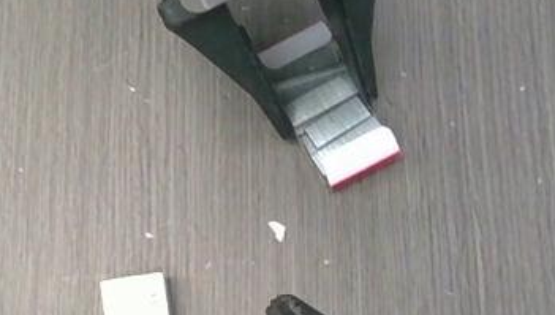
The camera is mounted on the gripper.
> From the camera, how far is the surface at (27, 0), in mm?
368 millimeters
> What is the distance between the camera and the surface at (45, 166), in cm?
34.4 centimeters
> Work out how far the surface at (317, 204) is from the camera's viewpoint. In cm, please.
34.2 centimeters
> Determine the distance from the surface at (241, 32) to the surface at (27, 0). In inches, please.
6.1 inches
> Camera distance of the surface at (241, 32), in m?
0.282 meters
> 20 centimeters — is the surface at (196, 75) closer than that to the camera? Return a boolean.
False
